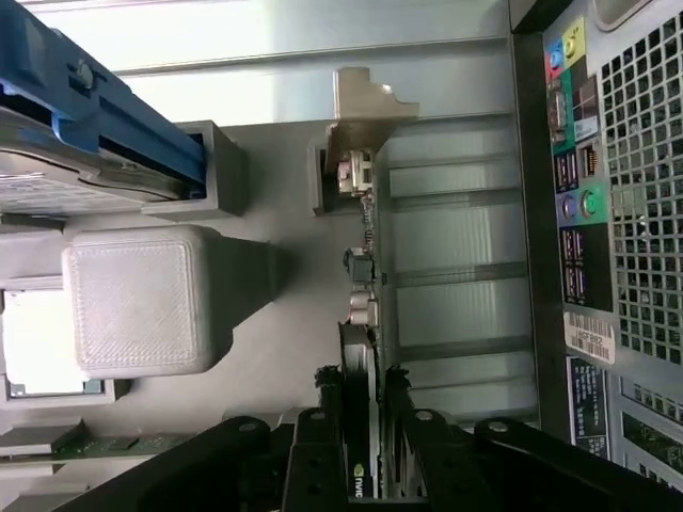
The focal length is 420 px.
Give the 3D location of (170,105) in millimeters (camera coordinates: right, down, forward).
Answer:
(-91, -84, 223)

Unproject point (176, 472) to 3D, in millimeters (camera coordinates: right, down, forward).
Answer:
(-32, 41, 81)

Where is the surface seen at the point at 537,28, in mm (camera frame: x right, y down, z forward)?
(94, -112, 199)

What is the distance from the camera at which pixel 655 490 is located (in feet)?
0.25

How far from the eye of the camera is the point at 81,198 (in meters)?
0.16

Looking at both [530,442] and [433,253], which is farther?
[433,253]

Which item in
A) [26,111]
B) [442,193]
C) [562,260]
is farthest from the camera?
[442,193]

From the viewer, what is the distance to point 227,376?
8.63 inches

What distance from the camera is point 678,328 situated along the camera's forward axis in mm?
138

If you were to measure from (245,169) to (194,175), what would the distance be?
0.05 m

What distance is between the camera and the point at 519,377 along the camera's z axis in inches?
8.82

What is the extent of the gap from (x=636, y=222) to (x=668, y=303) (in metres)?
0.03

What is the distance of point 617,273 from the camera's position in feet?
0.54

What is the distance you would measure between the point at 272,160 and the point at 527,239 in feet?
0.44

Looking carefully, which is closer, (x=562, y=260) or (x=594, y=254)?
(x=594, y=254)

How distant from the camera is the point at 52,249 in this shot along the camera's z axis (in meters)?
0.22

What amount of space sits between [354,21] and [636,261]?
176 millimetres

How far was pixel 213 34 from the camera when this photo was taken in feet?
0.73

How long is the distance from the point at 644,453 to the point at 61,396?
277 millimetres

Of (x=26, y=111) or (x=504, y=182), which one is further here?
(x=504, y=182)

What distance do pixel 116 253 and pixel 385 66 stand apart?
0.19 meters

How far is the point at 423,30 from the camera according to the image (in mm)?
219

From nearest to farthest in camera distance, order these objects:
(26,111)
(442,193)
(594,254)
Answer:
(26,111), (594,254), (442,193)
